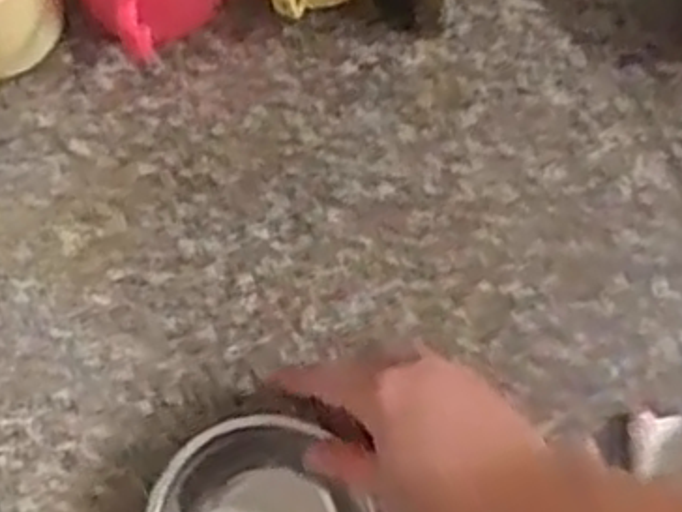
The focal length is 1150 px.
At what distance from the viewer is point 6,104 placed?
28.44 inches

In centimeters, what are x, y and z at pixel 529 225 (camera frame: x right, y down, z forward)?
(11.5, -1.8, 70.5)

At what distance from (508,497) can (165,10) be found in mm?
353

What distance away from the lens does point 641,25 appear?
0.762m

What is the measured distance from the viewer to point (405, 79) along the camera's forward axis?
2.388 feet

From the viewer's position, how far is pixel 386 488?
1.884 ft

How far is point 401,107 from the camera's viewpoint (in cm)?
72.2

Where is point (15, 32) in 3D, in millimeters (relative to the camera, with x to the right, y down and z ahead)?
(-196, -134, 694)

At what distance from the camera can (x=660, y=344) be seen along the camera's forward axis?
0.687 meters

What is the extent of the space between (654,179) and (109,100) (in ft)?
1.123

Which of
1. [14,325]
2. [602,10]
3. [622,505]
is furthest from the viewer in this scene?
[602,10]

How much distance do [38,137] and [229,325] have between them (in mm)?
169

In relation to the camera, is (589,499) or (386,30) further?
(386,30)

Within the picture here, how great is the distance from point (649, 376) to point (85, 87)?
1.272 ft

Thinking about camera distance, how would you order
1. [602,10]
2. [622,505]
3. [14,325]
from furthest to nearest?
[602,10], [14,325], [622,505]

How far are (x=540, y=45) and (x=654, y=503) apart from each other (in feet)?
1.131

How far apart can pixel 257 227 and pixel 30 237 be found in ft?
0.452

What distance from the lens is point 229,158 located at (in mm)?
714

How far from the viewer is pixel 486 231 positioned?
2.308 ft

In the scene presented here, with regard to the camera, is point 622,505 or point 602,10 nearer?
point 622,505

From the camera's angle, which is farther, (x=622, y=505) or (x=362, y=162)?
(x=362, y=162)

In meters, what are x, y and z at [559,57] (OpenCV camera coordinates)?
(0.139, -0.126, 0.735)

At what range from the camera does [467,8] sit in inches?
29.18
